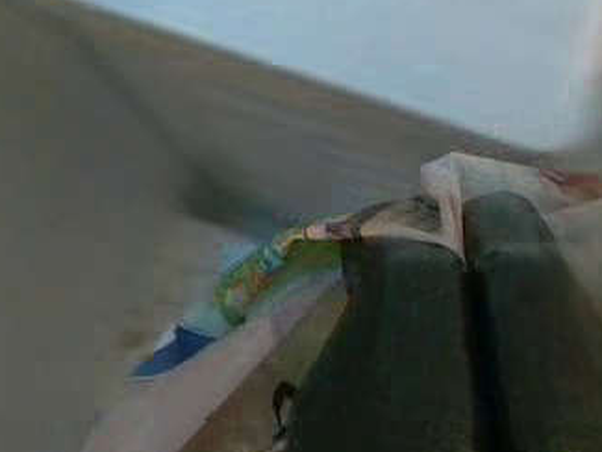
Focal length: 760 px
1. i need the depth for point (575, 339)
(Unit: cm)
6.5 cm
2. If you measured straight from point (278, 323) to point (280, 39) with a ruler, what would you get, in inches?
1.7 in
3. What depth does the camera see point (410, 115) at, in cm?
11.2 cm
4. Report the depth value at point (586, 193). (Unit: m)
0.103 m
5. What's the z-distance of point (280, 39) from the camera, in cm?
11.4 cm
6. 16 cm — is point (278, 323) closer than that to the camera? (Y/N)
Y
